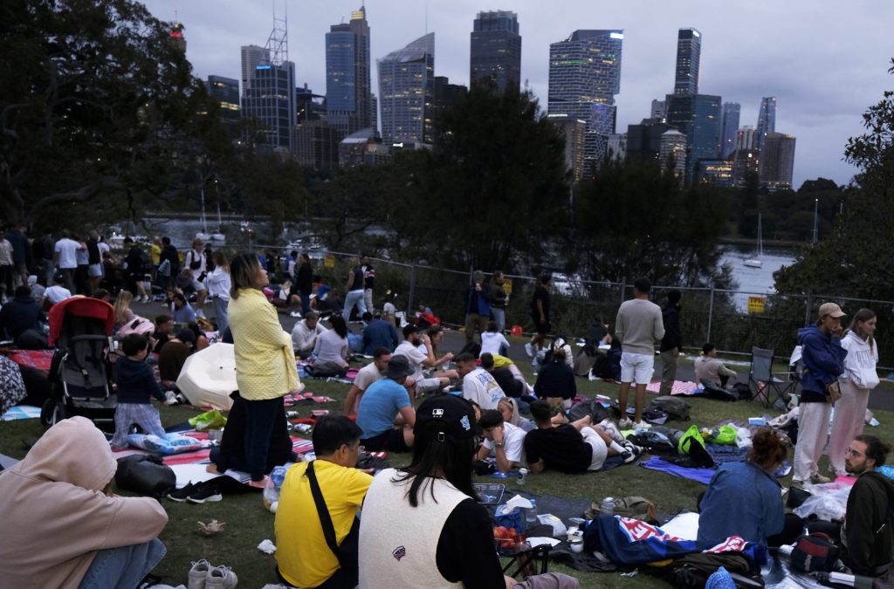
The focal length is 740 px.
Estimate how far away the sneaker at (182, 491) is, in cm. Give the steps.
Edges: (167, 498), (201, 482)
Real size across the line of sight ~ 30.2 cm
Size in pixels = sqrt((201 - 167)**2 + (498 - 482)**2) = 38 px
Distance = focal length * real size / size in pixels = 740 * 30.2 / 38 = 588.1 cm
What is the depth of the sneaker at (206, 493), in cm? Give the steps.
Edges: (185, 498), (222, 493)
Real size across the line of sight ~ 28.8 cm
Size in pixels = sqrt((222 - 185)**2 + (498 - 493)**2) = 37 px
Distance = focal length * real size / size in pixels = 740 * 28.8 / 37 = 576.0 cm
